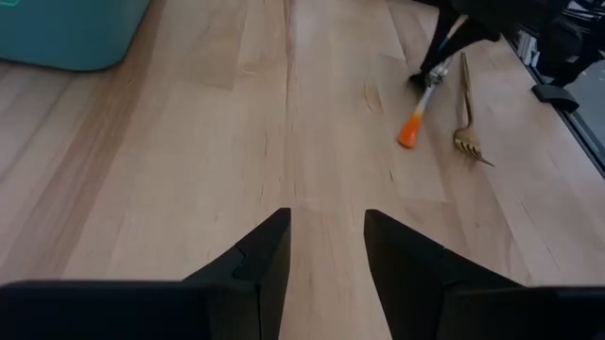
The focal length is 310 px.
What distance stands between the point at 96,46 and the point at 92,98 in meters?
0.036

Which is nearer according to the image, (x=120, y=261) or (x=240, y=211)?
(x=120, y=261)

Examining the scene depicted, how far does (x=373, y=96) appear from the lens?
0.299m

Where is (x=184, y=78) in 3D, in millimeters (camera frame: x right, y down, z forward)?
(-98, -77, 250)

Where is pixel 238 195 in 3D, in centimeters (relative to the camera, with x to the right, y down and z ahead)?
(-4.3, 1.5, 20.2)

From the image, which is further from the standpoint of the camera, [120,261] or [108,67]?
[108,67]

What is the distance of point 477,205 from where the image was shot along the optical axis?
250 millimetres

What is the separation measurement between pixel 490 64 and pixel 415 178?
0.262 m

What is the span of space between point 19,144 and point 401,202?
0.255 m

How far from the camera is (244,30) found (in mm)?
309

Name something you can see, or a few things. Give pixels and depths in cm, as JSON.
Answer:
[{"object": "golden fork", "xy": [467, 138], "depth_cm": 29.2}, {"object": "orange-handled fork", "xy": [415, 119], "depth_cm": 28.7}]

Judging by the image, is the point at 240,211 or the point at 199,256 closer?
the point at 199,256

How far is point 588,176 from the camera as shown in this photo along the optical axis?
312mm

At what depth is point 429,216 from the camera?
0.231 meters

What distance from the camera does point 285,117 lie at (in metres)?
0.253

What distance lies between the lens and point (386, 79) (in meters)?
0.321

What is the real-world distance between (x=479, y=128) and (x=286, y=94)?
0.201 meters

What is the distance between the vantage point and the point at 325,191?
0.725 ft
